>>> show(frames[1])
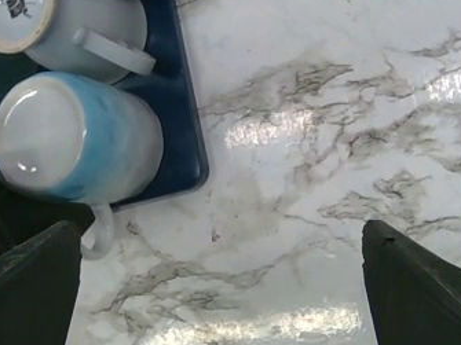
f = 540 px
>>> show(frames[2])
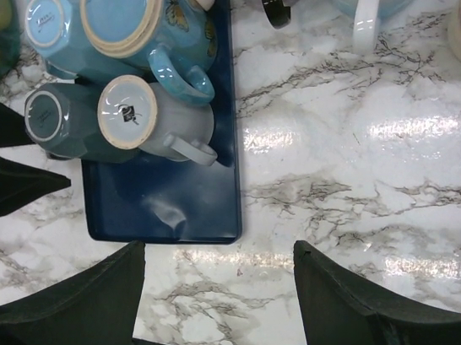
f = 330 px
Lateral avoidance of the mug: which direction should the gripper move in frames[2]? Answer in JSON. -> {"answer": "right"}
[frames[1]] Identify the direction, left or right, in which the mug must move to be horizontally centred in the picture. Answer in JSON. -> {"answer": "right"}
